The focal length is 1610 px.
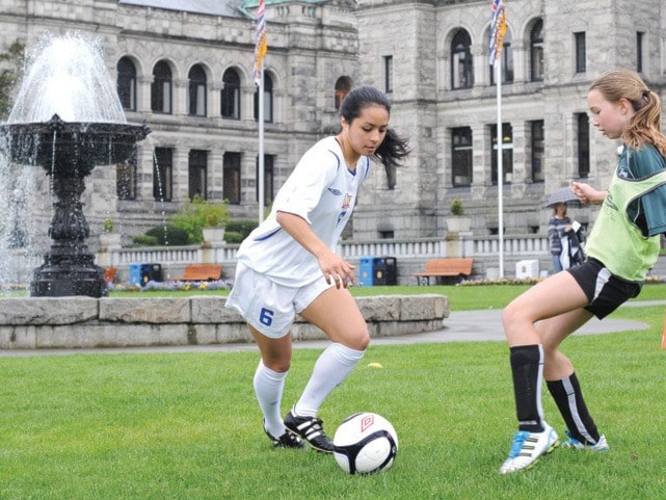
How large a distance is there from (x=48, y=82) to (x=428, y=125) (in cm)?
3835

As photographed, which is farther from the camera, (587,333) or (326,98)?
(326,98)

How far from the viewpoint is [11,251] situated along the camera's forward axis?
56.9 meters

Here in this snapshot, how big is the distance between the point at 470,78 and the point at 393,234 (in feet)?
24.1

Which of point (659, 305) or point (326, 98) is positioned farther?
point (326, 98)

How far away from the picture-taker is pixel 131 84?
2909 inches

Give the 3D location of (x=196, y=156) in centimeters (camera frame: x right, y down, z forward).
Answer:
(-652, -448, 7701)

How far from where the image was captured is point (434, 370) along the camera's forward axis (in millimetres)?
14218

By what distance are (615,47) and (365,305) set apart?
42007mm

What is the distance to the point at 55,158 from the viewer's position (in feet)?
73.2

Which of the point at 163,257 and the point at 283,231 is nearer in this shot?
the point at 283,231

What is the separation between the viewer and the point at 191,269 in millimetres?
51600

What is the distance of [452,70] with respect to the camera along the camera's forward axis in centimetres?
6799

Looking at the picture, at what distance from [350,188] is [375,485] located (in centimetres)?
176

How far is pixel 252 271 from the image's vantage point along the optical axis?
29.6 feet

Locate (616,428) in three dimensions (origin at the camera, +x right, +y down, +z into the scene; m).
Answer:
(1.75, 1.10, 9.93)

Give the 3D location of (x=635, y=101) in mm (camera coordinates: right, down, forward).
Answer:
(1591, -782, 8459)

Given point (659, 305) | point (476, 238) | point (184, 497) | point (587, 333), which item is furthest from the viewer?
point (476, 238)

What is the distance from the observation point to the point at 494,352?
53.5 ft

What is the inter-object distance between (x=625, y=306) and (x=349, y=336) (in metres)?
19.1

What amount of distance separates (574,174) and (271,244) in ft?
173

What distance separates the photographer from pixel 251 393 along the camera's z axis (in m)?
12.5

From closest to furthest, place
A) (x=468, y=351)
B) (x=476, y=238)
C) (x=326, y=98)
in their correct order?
1. (x=468, y=351)
2. (x=476, y=238)
3. (x=326, y=98)
